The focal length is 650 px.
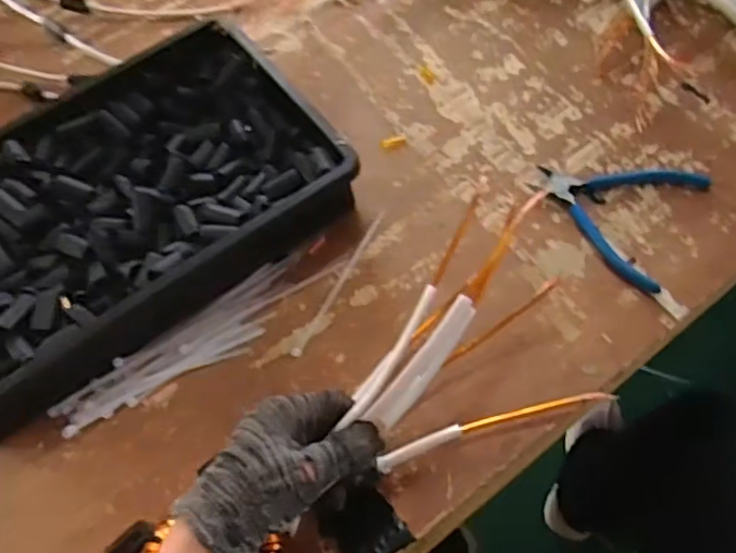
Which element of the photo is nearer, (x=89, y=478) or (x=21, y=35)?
(x=89, y=478)

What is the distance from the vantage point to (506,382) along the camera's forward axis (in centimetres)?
47.2

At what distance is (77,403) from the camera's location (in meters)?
0.55

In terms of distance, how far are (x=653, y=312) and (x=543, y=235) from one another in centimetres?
11.4

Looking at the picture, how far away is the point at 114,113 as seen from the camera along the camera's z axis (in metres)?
0.64

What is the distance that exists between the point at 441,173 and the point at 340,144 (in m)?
0.10

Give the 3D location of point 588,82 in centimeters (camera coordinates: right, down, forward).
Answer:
(21.3, -18.7, 60.6)

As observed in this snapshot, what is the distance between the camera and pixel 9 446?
0.55 metres

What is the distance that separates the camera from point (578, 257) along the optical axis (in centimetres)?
51.8

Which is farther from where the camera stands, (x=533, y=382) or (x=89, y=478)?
(x=89, y=478)

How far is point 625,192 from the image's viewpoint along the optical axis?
1.765 feet

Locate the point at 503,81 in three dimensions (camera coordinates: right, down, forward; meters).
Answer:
(0.134, -0.191, 0.631)

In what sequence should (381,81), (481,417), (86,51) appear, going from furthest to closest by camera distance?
(86,51), (381,81), (481,417)

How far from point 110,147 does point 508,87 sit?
14.36 inches

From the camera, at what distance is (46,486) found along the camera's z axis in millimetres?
527

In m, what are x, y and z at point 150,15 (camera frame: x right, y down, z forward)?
(-0.228, -0.281, 0.773)

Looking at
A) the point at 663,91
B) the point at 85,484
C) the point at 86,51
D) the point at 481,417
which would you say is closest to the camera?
the point at 481,417

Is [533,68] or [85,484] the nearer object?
[85,484]

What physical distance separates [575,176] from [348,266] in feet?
0.69

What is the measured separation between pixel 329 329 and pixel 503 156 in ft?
0.72

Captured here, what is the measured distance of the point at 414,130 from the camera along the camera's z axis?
2.039ft

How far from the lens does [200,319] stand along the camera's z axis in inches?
22.24

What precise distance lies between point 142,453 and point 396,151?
327 mm
